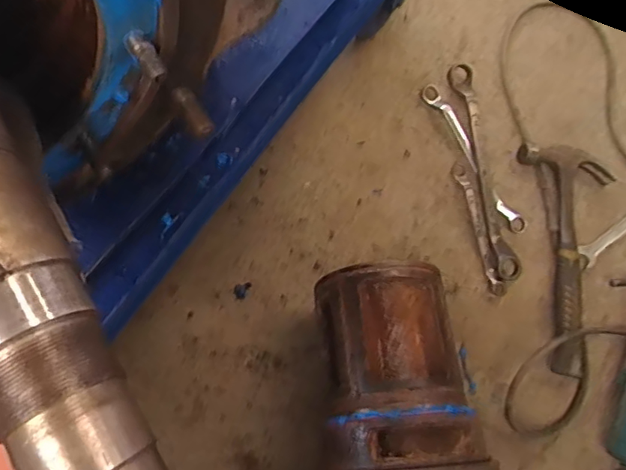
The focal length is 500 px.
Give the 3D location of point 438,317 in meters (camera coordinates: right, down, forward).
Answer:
(0.138, 0.091, 0.556)

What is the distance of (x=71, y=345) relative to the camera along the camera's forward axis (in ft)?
0.60

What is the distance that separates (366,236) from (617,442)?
1.353ft

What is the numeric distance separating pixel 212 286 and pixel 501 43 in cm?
57.9

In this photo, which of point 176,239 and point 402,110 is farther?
point 402,110

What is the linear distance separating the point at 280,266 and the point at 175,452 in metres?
0.28

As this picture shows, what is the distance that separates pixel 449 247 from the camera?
27.88 inches

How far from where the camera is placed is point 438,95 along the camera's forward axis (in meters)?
0.75

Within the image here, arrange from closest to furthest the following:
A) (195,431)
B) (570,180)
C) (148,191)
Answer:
(148,191) < (195,431) < (570,180)

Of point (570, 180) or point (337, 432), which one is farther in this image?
point (570, 180)

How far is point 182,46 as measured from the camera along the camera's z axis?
0.31 metres

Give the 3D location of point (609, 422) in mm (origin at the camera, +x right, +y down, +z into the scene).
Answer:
(392, 248, 682)

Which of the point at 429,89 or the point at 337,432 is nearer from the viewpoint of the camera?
the point at 337,432

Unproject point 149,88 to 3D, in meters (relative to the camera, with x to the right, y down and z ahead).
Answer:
(-0.107, -0.096, 0.319)

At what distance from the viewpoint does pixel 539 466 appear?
0.68 meters

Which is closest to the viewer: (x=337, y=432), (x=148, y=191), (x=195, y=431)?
(x=148, y=191)

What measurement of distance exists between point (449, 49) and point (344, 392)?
554 millimetres

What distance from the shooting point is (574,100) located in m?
0.78

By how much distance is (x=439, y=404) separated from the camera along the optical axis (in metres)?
0.49

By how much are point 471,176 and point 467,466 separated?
40.9 cm

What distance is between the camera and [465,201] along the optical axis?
2.371 feet

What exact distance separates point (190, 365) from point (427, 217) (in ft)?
1.27

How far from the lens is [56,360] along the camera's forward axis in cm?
17.7
